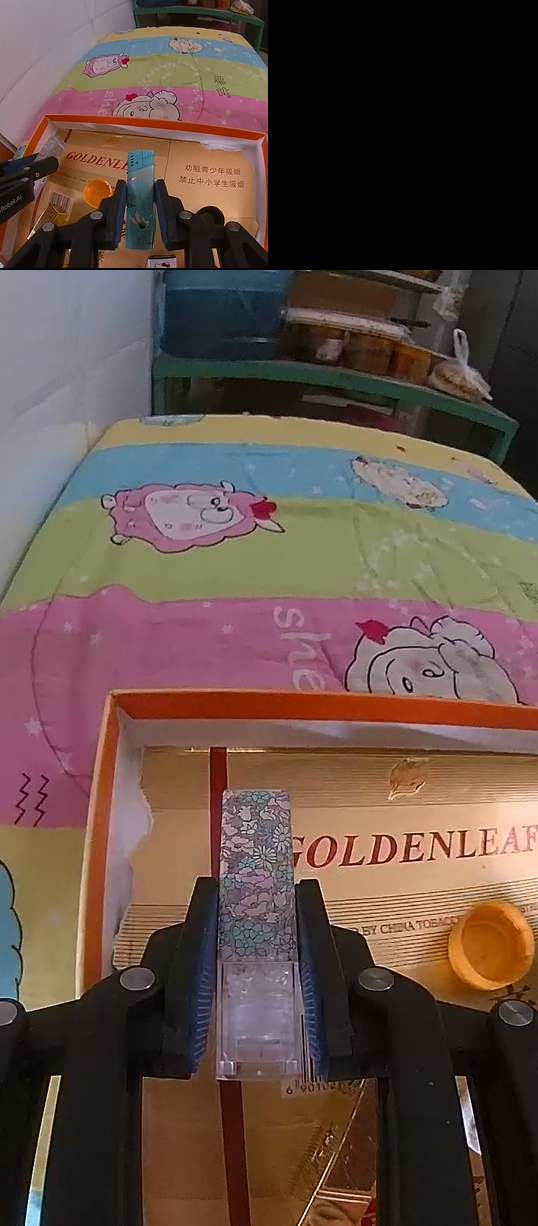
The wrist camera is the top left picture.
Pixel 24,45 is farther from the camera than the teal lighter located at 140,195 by 12.4 centimetres.
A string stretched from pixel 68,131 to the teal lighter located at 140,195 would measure 16.6 centimetres.
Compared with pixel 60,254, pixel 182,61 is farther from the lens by 23.9 centimetres.
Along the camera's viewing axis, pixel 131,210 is 10.7 centimetres out.
